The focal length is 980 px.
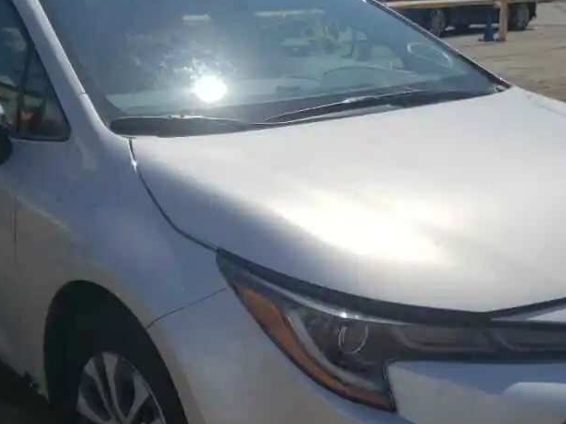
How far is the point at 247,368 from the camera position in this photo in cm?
215

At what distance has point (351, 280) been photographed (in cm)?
209

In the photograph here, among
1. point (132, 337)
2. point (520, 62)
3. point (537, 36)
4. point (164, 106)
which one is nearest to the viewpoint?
point (132, 337)

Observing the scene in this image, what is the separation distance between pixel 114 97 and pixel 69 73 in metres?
0.16

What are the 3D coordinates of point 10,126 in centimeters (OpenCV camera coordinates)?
(-87, -27, 312)

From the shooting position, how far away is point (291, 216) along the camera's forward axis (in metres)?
2.27

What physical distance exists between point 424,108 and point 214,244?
1.15m

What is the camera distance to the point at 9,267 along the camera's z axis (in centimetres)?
307

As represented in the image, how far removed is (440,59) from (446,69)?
0.37 ft

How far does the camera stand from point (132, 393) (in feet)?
8.44

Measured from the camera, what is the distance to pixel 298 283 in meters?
2.12

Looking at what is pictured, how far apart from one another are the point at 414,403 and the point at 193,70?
1.51 metres

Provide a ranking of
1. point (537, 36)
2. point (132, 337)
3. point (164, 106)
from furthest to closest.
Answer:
1. point (537, 36)
2. point (164, 106)
3. point (132, 337)

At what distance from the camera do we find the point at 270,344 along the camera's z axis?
6.95 ft

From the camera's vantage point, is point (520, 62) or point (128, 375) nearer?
point (128, 375)

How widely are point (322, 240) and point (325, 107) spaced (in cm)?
96

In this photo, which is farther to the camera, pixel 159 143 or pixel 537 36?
pixel 537 36

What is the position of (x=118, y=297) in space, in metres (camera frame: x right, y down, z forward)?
(-0.42, 0.22, 2.49)

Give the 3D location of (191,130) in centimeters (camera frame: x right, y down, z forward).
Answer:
(-26, -23, 277)

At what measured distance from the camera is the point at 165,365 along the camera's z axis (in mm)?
2355

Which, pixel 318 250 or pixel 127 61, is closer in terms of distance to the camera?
pixel 318 250

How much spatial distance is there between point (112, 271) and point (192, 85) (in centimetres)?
80

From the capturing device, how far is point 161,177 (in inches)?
99.5
